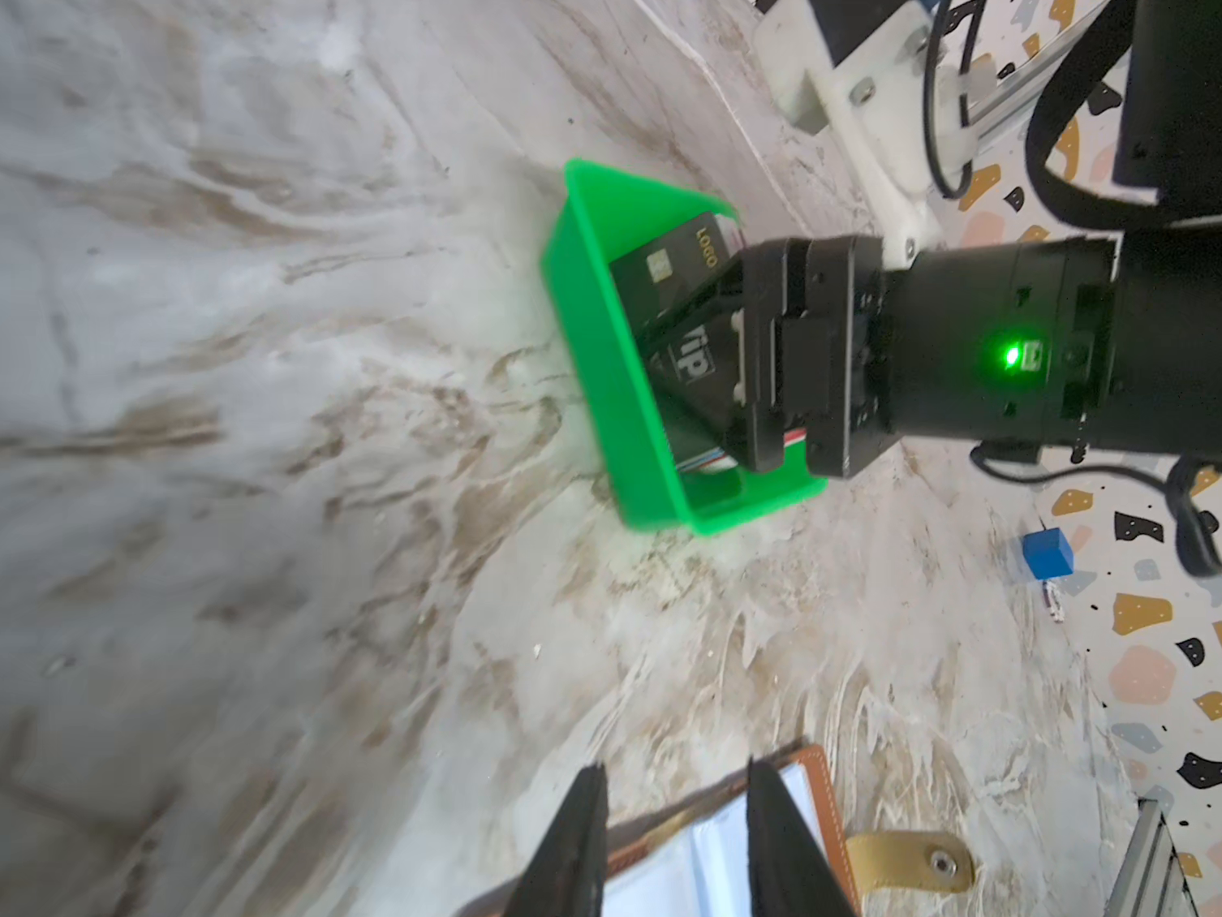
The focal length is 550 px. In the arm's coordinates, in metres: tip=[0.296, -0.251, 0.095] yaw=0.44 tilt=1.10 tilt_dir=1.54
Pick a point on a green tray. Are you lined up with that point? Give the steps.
Green tray: at (623, 209)
Going straight down, the gripper lands at: (480, 784)
Gap right in the picture ≈ 0.012 m
Gap up in the picture ≈ 0.188 m
Picture right, in the arm's axes = (cos(yaw), sin(yaw)) = (cos(0.44), sin(0.44)) = (0.905, 0.426)
Picture up, in the arm's axes = (-sin(yaw), cos(yaw)) = (-0.426, 0.905)
Move = gap right × picture right + gap up × picture up = 0.012 × (0.905, 0.426) + 0.188 × (-0.426, 0.905) = (-0.069, 0.175) m
New position = tip + move = (0.296, -0.251) + (-0.069, 0.175) = (0.227, -0.076) m
Length of the move = √((-0.069)² + 0.175²) = 0.188 m
Lined up (within 0.02 m)? 0.188 ≥ 0.02, so no
